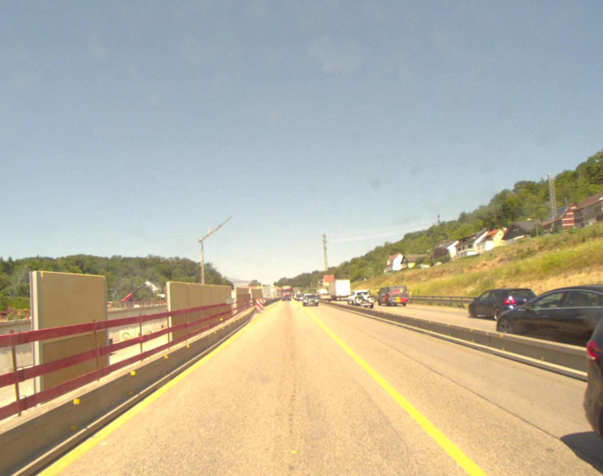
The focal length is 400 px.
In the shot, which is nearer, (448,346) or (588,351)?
(588,351)

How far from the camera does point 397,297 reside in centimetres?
3657

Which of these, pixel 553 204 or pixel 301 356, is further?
pixel 553 204

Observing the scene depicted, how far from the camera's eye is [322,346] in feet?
38.9

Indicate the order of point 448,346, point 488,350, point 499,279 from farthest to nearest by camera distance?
point 499,279 → point 448,346 → point 488,350

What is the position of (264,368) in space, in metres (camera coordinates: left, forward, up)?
(0.85, 8.74, -2.94)

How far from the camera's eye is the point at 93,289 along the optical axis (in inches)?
658

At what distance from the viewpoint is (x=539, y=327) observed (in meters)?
4.03

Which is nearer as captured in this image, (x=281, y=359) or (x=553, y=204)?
(x=281, y=359)

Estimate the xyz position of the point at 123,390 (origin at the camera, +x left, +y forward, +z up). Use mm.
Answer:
(2466, 5208, -2102)

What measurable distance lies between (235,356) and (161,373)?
3.75 m

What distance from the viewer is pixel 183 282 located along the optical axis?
31.2 meters

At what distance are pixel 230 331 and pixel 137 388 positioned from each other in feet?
30.0

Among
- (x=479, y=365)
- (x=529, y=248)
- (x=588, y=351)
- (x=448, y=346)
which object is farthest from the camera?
(x=529, y=248)

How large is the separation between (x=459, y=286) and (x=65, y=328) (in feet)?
126

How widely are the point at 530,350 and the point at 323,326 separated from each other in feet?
49.3

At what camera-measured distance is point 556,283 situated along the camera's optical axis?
27804 millimetres

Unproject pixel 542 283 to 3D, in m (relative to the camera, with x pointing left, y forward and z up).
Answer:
(-17.21, 29.37, -3.44)

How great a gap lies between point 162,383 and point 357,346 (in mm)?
6400

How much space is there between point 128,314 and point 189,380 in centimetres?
7065

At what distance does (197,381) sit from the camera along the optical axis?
742 centimetres

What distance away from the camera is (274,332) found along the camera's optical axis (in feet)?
54.1

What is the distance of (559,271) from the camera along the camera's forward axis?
29206mm
